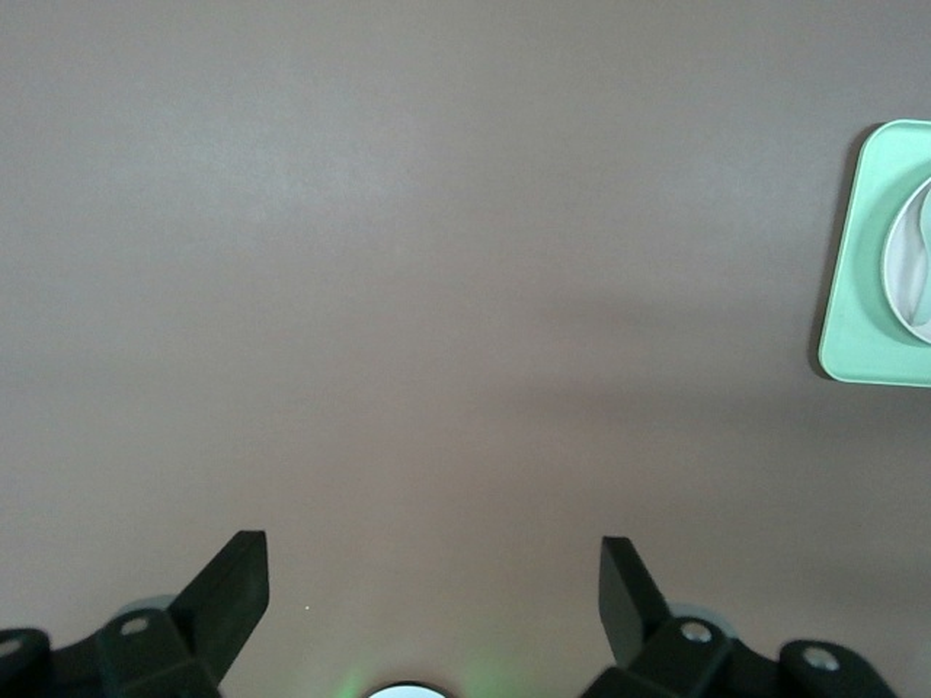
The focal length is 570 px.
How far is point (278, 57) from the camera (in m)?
0.539
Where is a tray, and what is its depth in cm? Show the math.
Pixel: (867, 348)
Edge pixels: (874, 131), (874, 383)
Size in the image = 383 - 131 = 252 px
True size ≈ 25.9 cm
Distance = focal length * true size / size in the image = 570 * 25.9 / 252 = 58.6 cm
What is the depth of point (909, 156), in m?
0.560
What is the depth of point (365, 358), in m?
0.602
